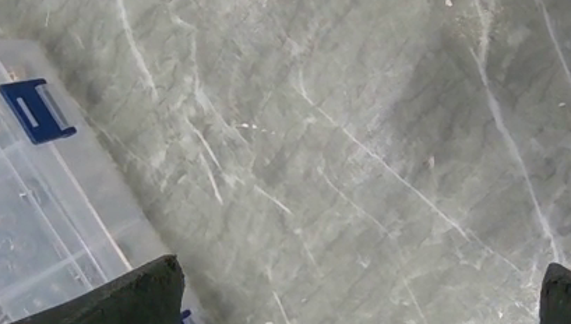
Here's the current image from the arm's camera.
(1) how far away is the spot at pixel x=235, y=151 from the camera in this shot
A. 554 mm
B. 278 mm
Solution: B
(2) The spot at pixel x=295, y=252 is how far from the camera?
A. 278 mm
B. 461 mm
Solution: A
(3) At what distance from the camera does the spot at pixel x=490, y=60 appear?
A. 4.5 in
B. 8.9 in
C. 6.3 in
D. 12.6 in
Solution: B
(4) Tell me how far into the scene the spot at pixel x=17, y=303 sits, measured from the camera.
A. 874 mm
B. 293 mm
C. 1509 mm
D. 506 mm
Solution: B
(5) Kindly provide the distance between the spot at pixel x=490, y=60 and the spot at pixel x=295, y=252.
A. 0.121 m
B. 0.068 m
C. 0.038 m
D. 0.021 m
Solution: A
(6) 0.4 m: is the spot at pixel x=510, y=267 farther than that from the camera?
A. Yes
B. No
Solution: B
